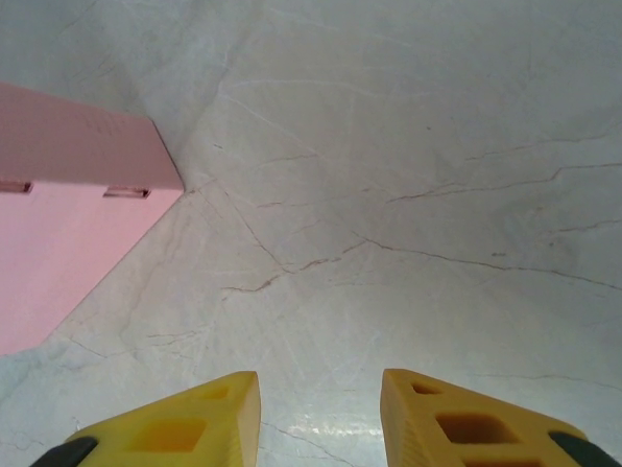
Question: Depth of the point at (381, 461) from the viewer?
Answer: The depth at the point at (381, 461) is 5.6in.

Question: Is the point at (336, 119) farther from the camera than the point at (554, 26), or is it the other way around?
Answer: Looking at the point at (336, 119) and the point at (554, 26), the one further back is the point at (336, 119).

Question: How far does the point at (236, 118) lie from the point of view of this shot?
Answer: The point at (236, 118) sits 6.6in from the camera.

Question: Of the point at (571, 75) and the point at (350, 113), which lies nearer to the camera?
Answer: Of the point at (350, 113) and the point at (571, 75), the one nearer the lens is the point at (571, 75).

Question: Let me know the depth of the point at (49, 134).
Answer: The camera is separated from the point at (49, 134) by 5.3in.

